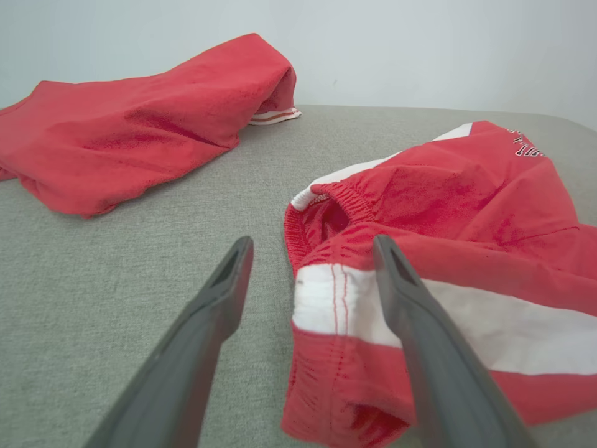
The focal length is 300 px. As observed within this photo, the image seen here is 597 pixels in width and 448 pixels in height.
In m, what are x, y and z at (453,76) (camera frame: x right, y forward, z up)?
(0.342, 0.658, 0.326)

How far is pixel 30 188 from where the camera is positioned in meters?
0.22

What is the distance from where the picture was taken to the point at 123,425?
0.05 metres

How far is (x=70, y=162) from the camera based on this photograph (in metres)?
0.21

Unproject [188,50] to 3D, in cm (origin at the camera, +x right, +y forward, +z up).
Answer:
(-19.6, 55.2, 31.1)

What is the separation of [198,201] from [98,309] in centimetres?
10.1

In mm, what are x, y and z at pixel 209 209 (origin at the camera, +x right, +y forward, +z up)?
(-67, 233, 11)

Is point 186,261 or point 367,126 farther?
point 367,126

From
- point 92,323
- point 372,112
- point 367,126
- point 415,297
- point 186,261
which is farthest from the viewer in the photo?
point 372,112

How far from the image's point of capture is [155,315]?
167 millimetres

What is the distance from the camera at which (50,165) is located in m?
0.21

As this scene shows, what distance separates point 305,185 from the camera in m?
0.26

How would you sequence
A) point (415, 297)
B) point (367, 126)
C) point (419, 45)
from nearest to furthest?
point (415, 297), point (367, 126), point (419, 45)

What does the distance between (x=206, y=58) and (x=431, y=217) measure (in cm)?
26.7

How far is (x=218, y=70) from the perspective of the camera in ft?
0.97

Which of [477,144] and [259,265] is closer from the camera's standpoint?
[259,265]

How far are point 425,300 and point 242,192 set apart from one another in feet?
0.64

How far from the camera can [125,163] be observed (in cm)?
22.5

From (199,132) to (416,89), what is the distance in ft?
1.89

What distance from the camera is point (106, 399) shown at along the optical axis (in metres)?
0.14

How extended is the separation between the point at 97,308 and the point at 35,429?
60mm

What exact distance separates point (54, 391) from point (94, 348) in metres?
0.02

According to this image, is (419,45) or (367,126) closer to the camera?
(367,126)
